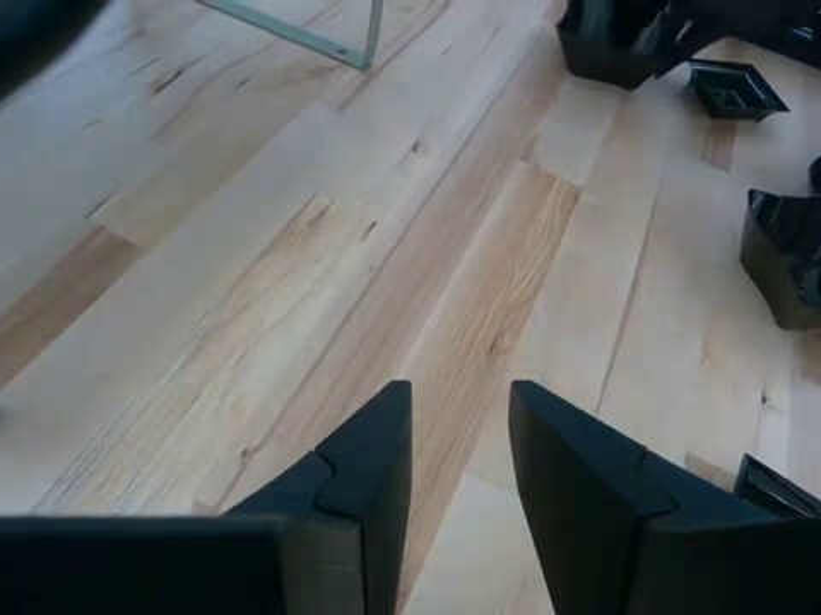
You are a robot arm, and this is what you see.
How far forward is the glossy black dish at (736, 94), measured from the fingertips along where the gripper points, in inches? 14.1 inches more.
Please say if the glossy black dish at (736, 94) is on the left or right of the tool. I'd say right.
